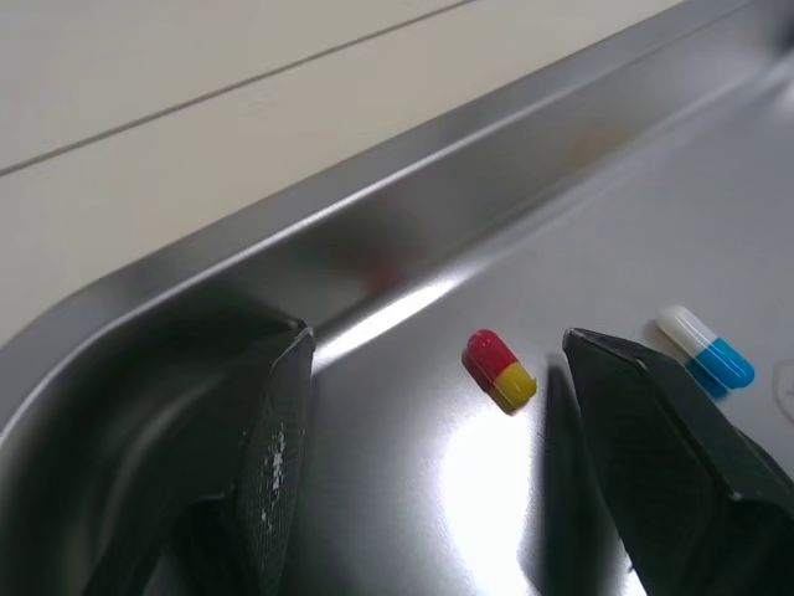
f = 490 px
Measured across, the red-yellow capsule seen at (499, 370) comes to 11 mm.
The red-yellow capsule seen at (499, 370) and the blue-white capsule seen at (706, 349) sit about 49 mm from each other.
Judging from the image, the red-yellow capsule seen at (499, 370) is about 19 mm long.
